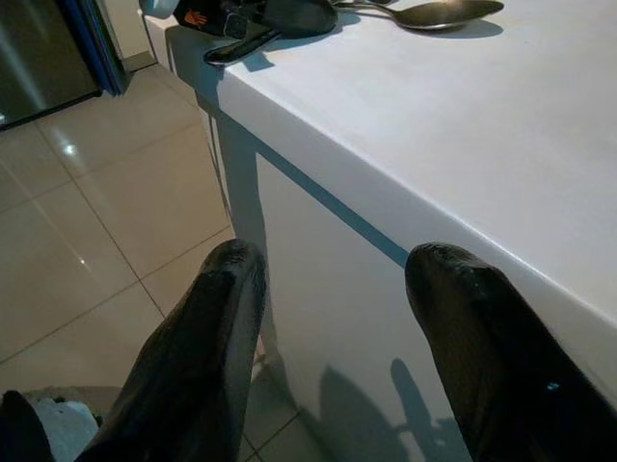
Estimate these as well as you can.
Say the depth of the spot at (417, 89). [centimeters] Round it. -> 22 centimeters
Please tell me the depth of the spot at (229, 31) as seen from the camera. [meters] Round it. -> 0.23 meters
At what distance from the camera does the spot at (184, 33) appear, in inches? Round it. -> 11 inches
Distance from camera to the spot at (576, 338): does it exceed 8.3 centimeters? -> yes
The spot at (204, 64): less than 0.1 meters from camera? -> no
